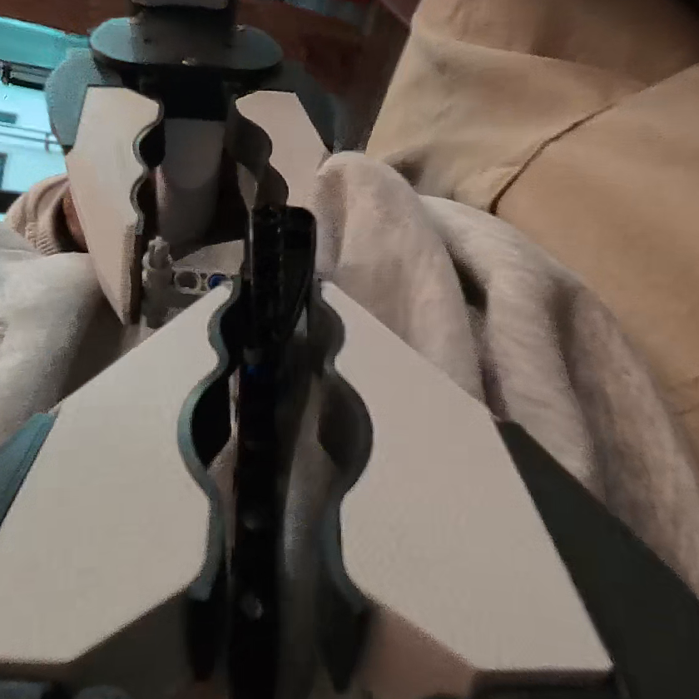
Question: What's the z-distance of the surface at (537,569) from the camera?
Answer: 0.076 m, roughly.

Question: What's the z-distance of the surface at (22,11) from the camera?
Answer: 1.636 m, roughly.

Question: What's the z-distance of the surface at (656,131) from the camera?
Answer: 0.187 m, roughly.

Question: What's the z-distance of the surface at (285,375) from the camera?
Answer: 0.142 m, roughly.

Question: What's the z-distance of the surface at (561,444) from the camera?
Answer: 0.131 m, roughly.

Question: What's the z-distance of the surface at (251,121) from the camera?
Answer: 0.217 m, roughly.

